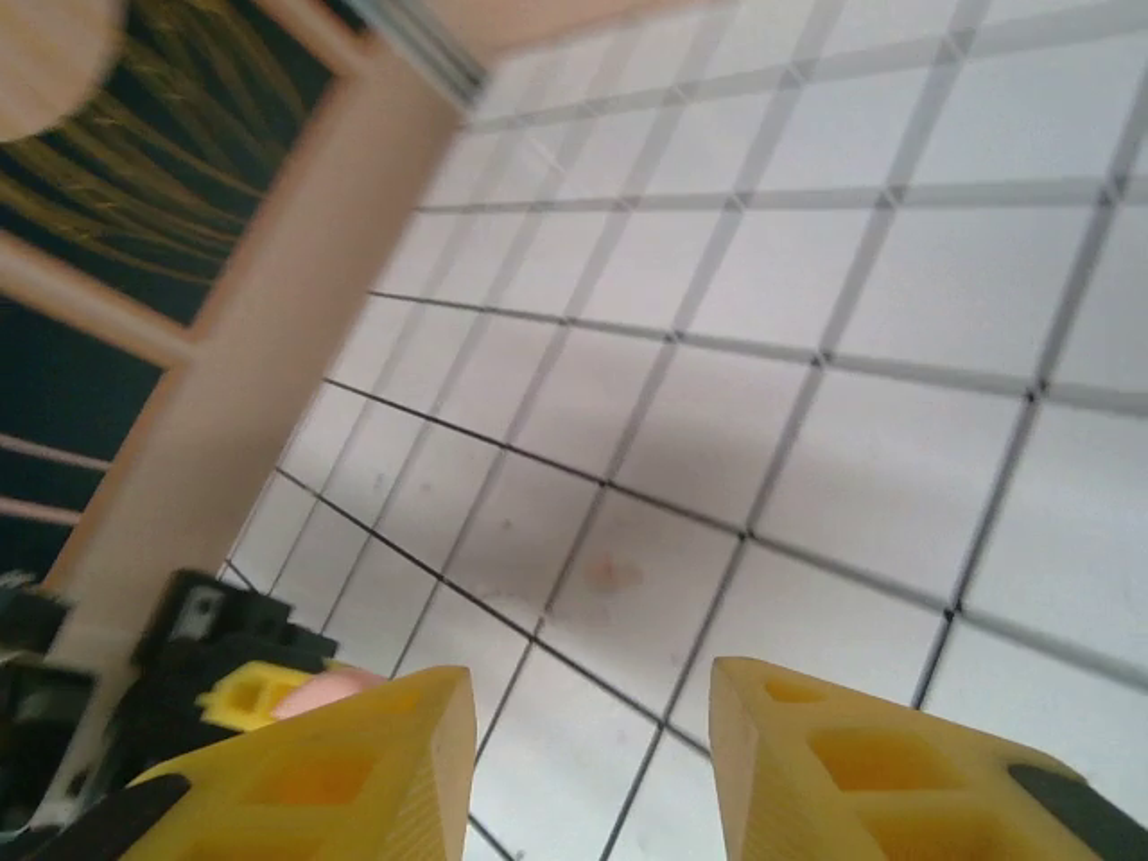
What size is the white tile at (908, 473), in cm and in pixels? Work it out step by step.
True span ≈ 9.0 cm
Edge pixels: (799, 434), (985, 501)
Apparent span = √((985 - 799)² + (501 - 434)²) = 198 px
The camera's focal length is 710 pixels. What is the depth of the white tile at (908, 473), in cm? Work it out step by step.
Distance = focal length × true span / apparent span = 710 × 9.0 / 198 = 32.3 cm
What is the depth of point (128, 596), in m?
0.704
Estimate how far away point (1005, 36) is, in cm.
37.8
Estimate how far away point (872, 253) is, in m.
0.375
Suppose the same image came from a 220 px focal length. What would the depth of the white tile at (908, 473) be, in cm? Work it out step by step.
Distance = focal length × true span / apparent span = 220 × 9.0 / 198 = 10.0 cm
